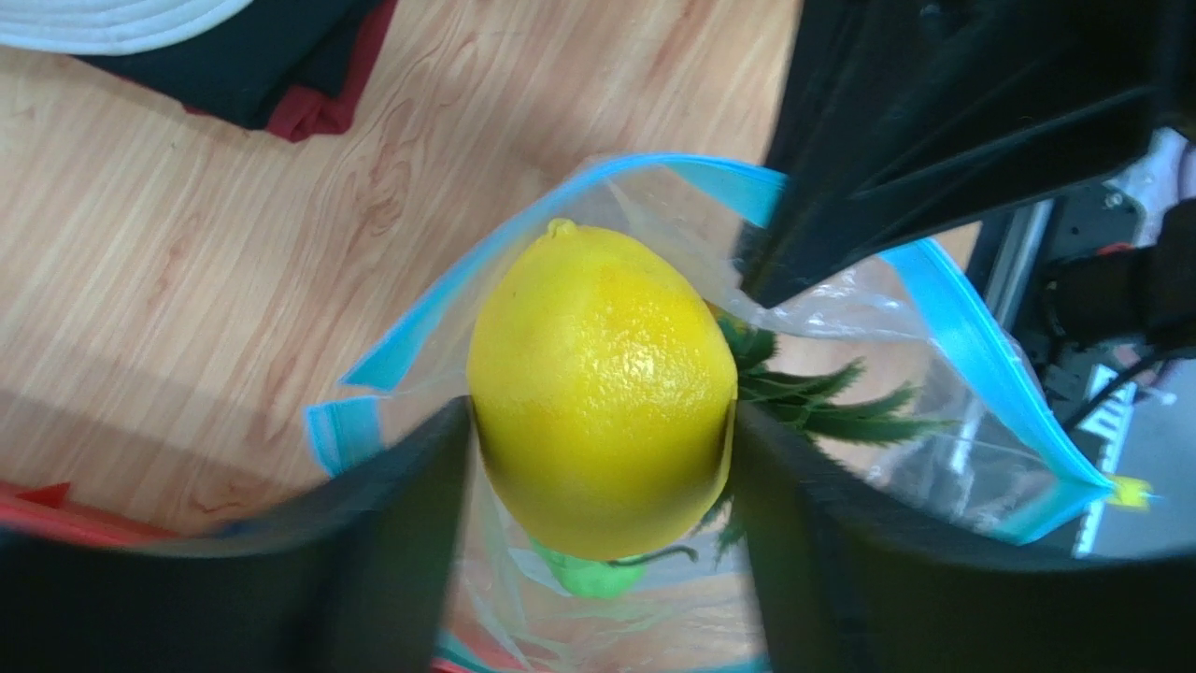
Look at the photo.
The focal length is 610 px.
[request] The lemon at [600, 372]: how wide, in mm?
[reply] ~61 millimeters
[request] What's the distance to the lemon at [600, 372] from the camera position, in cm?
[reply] ~12.6 centimeters
